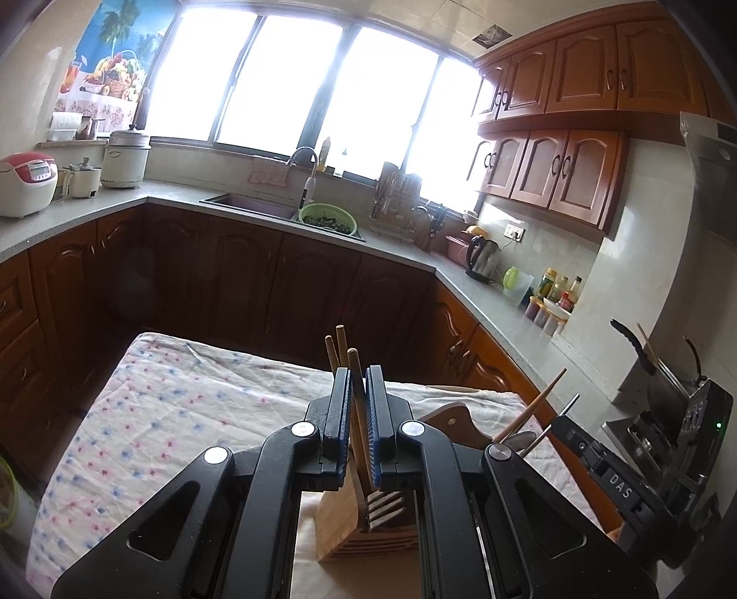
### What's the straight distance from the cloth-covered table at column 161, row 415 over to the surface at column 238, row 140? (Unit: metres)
1.905 meters

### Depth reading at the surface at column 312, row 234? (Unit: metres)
1.192 meters

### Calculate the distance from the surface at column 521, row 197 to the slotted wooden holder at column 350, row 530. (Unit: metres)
1.436 meters

